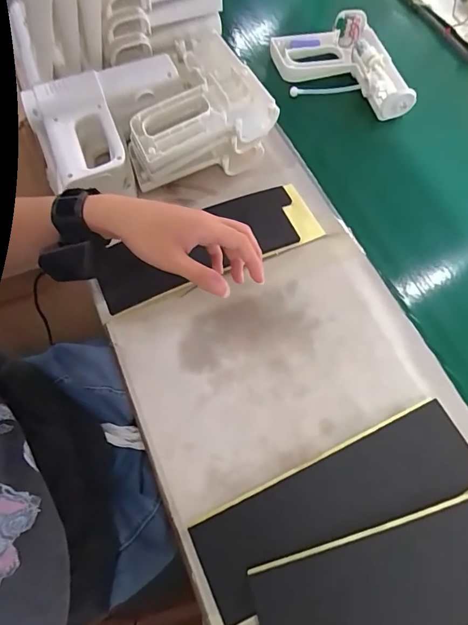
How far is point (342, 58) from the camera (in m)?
0.69
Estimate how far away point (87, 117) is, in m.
0.53
